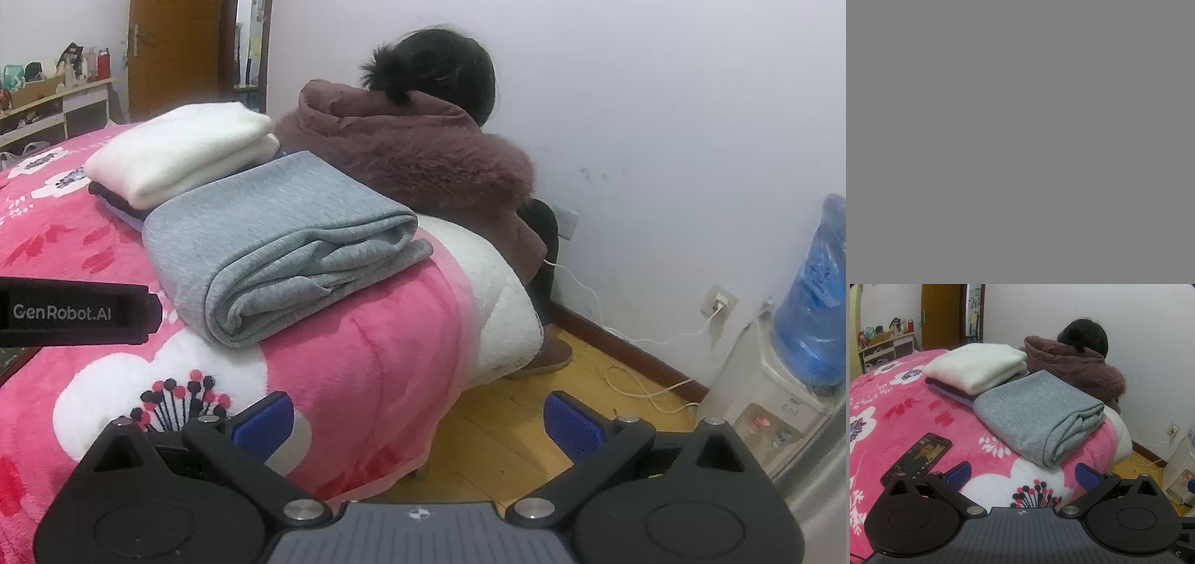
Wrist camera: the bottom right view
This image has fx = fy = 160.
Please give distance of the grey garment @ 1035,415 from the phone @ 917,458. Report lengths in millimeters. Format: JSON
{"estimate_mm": 251}
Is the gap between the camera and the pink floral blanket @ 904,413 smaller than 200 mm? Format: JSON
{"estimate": false}
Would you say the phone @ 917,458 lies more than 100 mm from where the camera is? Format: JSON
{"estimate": true}
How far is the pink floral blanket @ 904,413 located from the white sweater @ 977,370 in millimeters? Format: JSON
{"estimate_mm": 252}
